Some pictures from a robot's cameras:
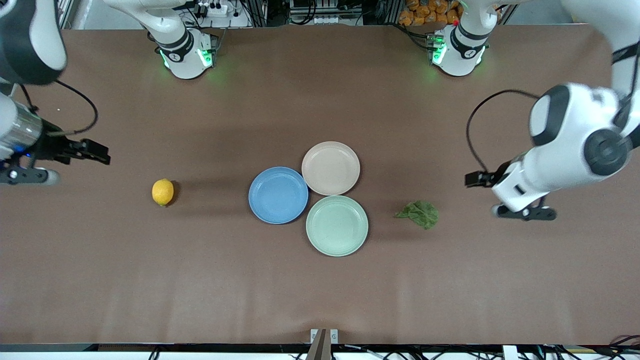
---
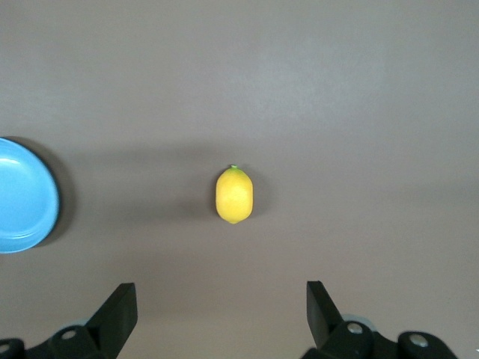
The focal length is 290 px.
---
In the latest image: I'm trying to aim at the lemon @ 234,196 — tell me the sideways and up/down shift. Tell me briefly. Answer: I'd say 0.3 centimeters right and 0.4 centimeters up.
